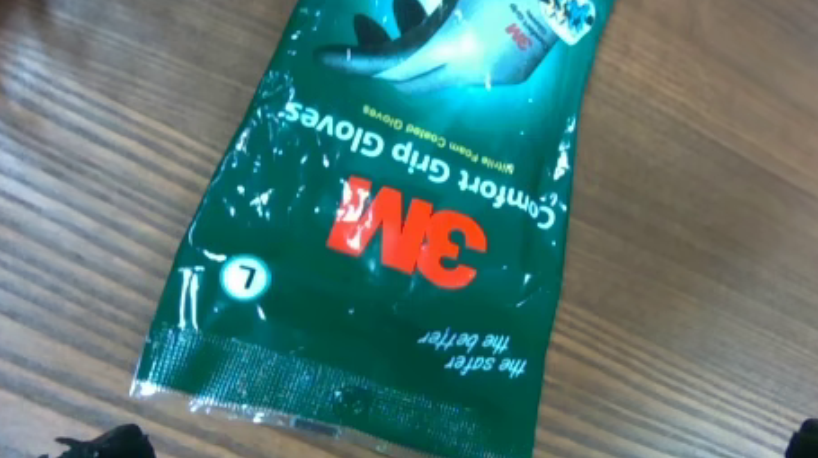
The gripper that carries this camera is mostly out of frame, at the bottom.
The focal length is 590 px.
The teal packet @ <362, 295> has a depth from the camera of 210 mm.
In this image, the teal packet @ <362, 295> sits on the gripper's left.
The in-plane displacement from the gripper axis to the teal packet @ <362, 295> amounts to 43 mm to the left and 34 mm down.
